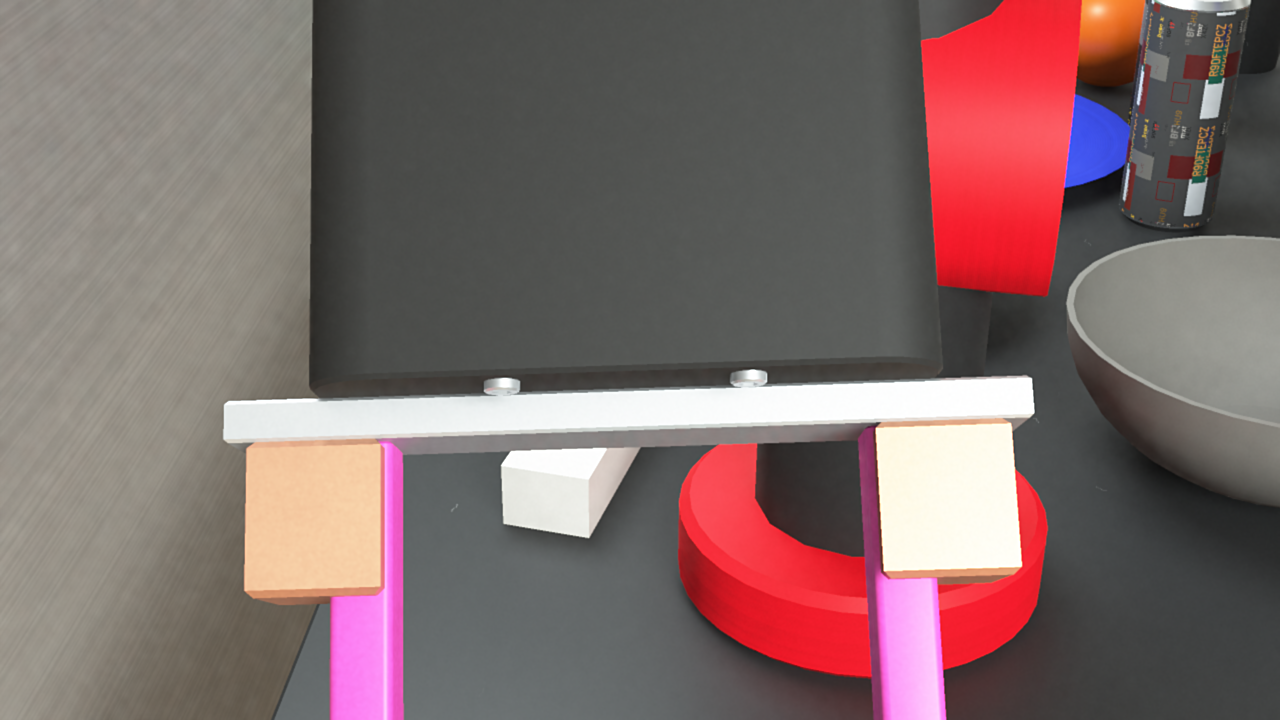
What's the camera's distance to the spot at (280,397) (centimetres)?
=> 108.1
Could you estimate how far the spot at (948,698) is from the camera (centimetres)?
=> 60.5
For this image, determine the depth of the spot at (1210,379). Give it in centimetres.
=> 79.8
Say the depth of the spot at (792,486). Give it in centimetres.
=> 62.3
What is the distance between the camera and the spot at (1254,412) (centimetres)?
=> 78.0
